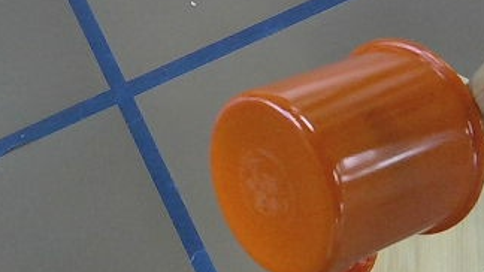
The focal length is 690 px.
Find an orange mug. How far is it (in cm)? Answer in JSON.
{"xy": [347, 157], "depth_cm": 20.8}
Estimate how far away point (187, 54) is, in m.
0.400
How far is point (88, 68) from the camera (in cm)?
40.0
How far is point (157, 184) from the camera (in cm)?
38.3
